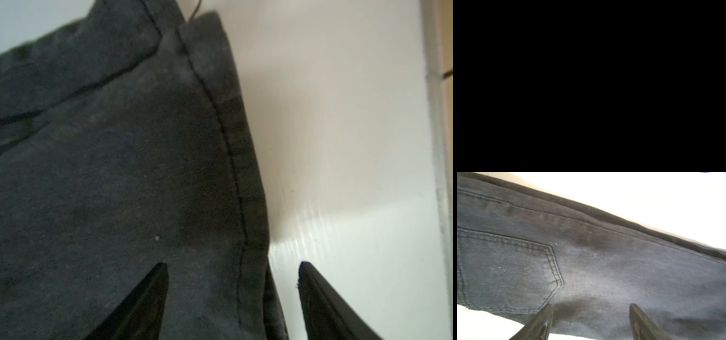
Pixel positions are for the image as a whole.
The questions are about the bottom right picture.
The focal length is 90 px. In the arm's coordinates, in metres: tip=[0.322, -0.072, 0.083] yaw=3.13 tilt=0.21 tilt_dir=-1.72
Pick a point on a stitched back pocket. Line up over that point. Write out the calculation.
Stitched back pocket: at (508, 273)
Spot straight below the gripper: (589, 279)
Offset right in the picture ≈ -0.117 m
Offset up in the picture ≈ 0.016 m
Picture right, in the arm's axes = (cos(yaw), sin(yaw)) = (cos(3.13), sin(3.13)) = (-1.000, 0.012)
Picture up, in the arm's axes = (-sin(yaw), cos(yaw)) = (-0.012, -1.000)
Move = offset right · picture right + offset up · picture up = -0.117 · (-1.000, 0.012) + 0.016 · (-0.012, -1.000) = (0.117, -0.017) m
Goal = tip + move = (0.322, -0.072) + (0.117, -0.017) = (0.439, -0.089) m
Length of the move = √(0.117² + (-0.017)²) = 0.118 m
Lined up before the move (within 0.02 m)? 0.118 ≥ 0.02, so no
